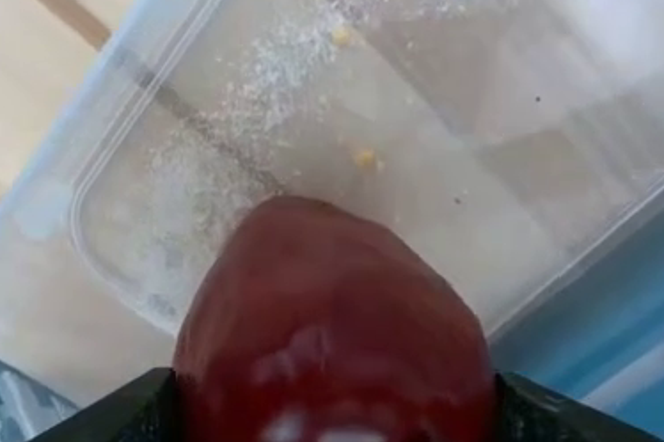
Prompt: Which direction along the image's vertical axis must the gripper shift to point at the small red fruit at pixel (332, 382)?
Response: Up.

